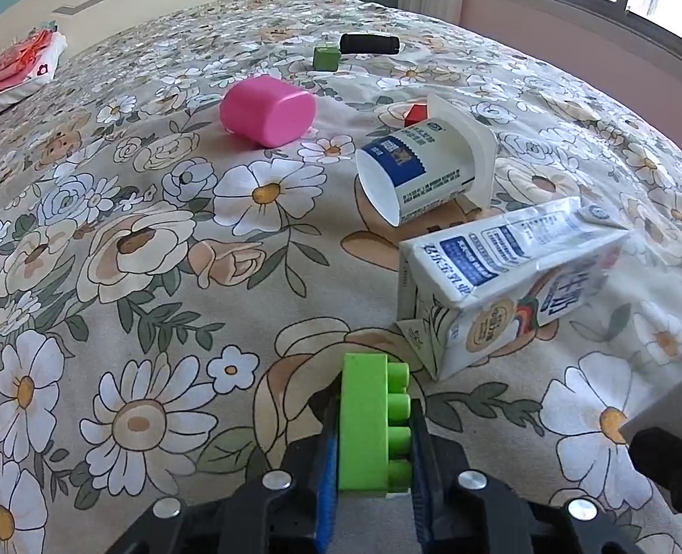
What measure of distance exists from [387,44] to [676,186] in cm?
43.8

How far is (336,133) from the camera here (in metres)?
0.297

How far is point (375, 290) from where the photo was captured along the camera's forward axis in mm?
178

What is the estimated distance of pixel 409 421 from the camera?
10.0cm

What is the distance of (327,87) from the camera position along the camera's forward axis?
1.217 feet

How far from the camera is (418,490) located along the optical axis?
7.4 centimetres

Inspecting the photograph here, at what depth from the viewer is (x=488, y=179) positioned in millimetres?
193

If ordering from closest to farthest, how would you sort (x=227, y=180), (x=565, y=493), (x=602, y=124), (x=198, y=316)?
(x=565, y=493)
(x=198, y=316)
(x=227, y=180)
(x=602, y=124)

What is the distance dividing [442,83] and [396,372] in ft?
1.320

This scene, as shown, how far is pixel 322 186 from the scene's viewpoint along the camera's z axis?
242mm

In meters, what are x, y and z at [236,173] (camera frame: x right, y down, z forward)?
(-0.079, -0.078, 0.258)

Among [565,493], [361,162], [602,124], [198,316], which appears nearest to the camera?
[565,493]

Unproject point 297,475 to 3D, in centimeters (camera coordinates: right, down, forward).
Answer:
(-1.2, 4.8, 7.9)

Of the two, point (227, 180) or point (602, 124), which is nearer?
point (227, 180)

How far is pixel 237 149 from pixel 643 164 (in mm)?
434

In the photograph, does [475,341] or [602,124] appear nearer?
[475,341]

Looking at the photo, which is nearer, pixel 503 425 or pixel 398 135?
pixel 503 425

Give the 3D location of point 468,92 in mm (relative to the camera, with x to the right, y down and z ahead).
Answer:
(140, -220, 365)

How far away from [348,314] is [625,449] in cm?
14.6

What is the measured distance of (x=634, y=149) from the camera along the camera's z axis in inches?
12.45

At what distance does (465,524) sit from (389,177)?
0.156 metres

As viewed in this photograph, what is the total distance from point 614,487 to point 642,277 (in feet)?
0.480

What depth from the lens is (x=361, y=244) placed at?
0.668 feet
